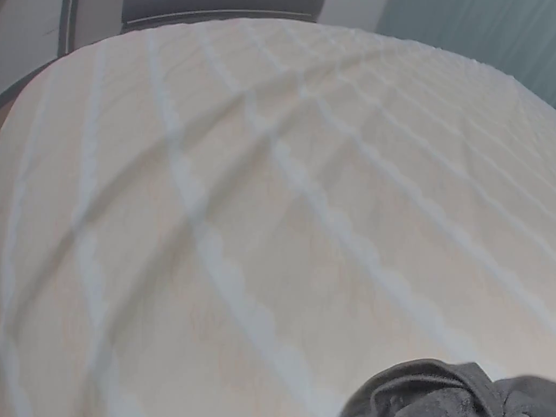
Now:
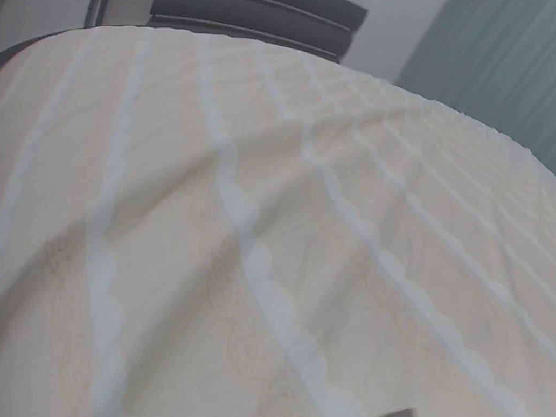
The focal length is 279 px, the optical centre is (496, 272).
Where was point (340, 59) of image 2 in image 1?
[316, 18]
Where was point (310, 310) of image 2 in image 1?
[315, 174]
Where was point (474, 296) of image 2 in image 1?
[434, 172]
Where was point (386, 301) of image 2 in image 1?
[365, 171]
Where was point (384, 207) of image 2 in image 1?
[364, 120]
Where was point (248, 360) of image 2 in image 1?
[278, 197]
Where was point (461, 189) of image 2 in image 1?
[431, 107]
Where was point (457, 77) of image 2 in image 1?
[437, 14]
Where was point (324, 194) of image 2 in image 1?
[319, 115]
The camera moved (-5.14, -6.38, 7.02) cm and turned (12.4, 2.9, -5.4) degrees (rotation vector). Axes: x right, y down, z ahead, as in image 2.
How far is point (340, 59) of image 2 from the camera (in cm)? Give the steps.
In image 1: (316, 18)
Lens distortion: too large to triangulate
Depth by eye ≈ 135.4 cm
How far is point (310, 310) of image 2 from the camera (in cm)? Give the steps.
In image 1: (315, 174)
Lens distortion: too large to triangulate
Depth by eye ≈ 11.5 cm
